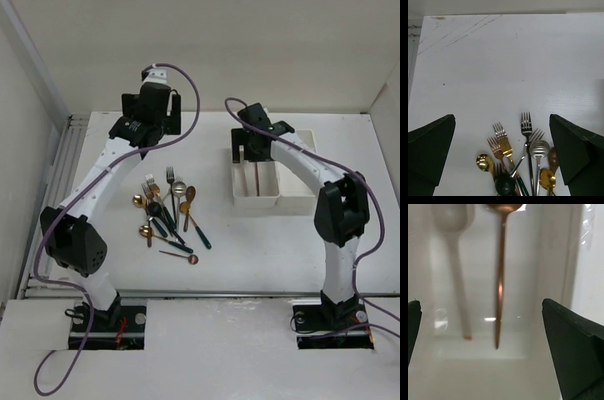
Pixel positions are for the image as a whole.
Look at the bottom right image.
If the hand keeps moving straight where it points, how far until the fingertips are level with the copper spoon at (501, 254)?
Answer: To be level with the copper spoon at (501, 254), the gripper must still advance 0.090 m.
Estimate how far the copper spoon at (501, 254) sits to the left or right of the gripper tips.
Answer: The sideways correction needed to align the end effector with the copper spoon at (501, 254) is 0.020 m right.
